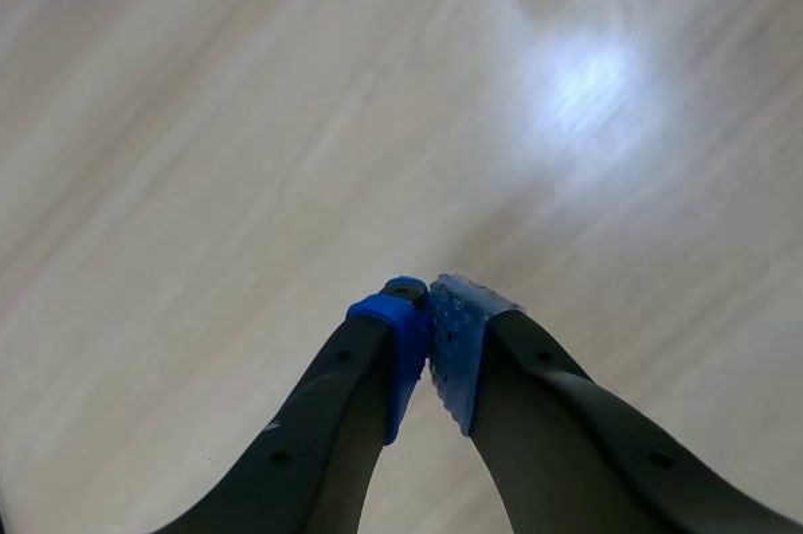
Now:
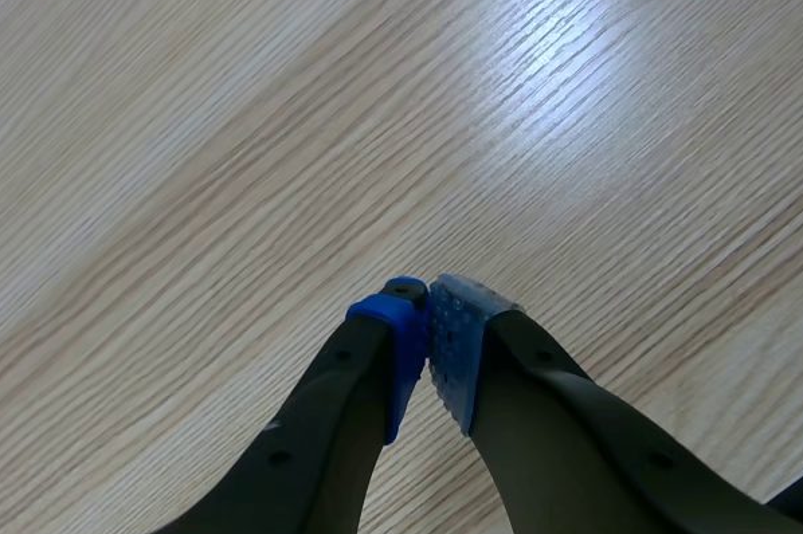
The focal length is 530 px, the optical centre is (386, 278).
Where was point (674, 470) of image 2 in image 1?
on the gripper
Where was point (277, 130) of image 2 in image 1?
hidden
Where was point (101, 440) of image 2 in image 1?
out of view
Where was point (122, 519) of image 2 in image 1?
out of view
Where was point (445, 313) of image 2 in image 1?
on the gripper
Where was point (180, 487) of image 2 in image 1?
out of view
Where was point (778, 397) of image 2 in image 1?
out of view
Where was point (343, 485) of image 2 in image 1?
on the gripper
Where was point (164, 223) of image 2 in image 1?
hidden
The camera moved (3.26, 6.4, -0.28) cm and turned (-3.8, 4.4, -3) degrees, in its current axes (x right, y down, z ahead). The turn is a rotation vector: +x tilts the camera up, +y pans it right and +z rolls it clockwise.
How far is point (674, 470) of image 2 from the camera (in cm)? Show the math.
In image 1: it moves with the camera, so can't triangulate
Depth ≈ 6.2 cm
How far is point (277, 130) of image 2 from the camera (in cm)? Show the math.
In image 1: hidden, so can't triangulate
Depth ≈ 19.6 cm
